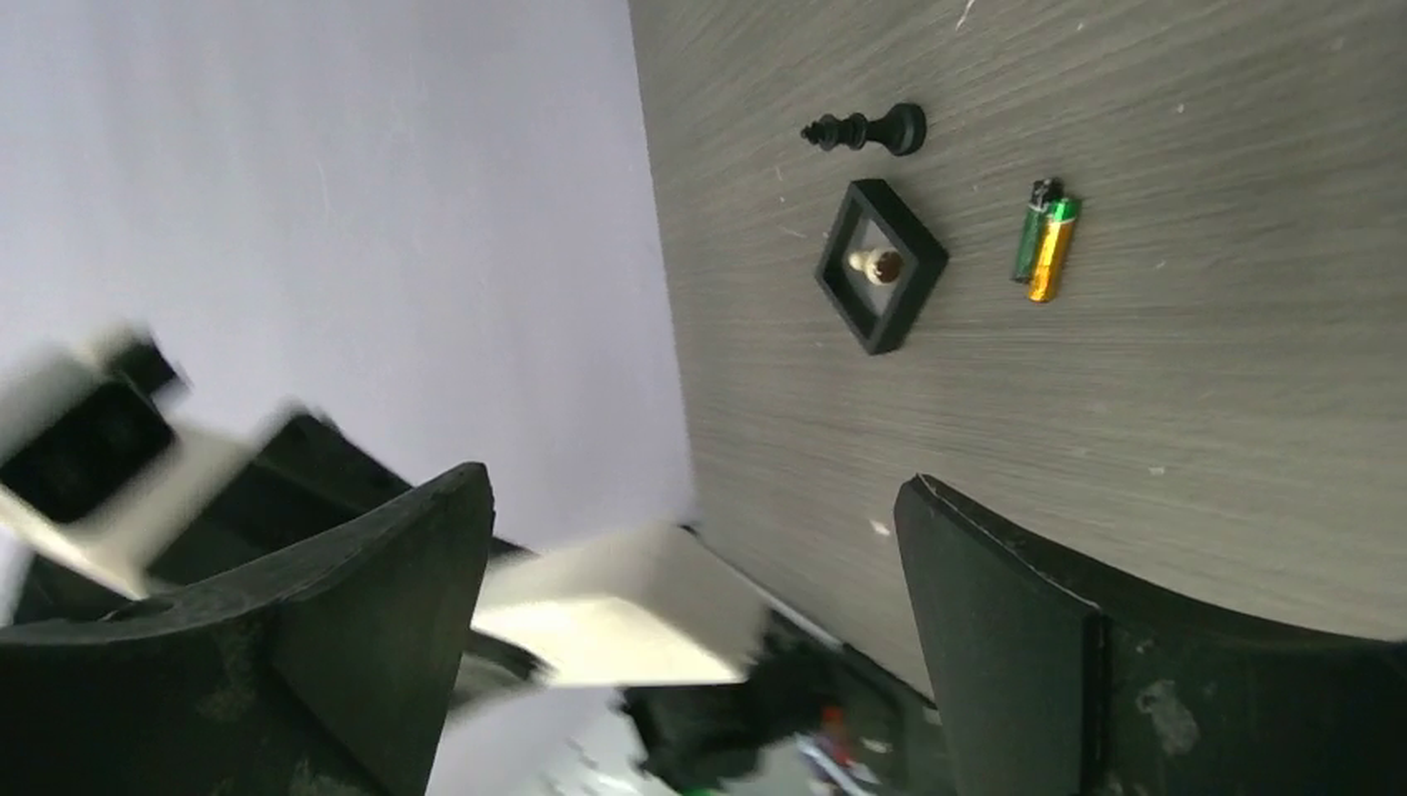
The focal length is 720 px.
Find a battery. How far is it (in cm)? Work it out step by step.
Pixel: (1062, 214)
Opposite edges: (1038, 300), (1067, 198)
Apparent span = √((1067 - 1038)² + (300 - 198)²) = 106 px
Actual span ≈ 4.2 cm
Distance = focal length · actual span / apparent span = 720 · 4.2 / 106 = 28.5 cm
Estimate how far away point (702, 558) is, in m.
0.146
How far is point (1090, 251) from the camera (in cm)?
28.2
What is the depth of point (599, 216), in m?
0.764
